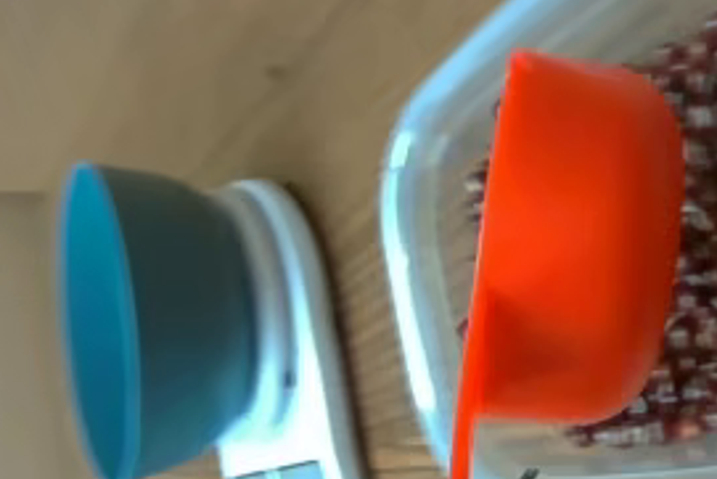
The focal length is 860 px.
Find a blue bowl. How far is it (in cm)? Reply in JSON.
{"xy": [157, 281], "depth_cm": 37.7}
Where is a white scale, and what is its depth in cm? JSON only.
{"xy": [292, 440], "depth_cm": 43.7}
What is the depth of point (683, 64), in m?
0.202
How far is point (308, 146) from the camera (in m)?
0.457
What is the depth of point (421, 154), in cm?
23.5
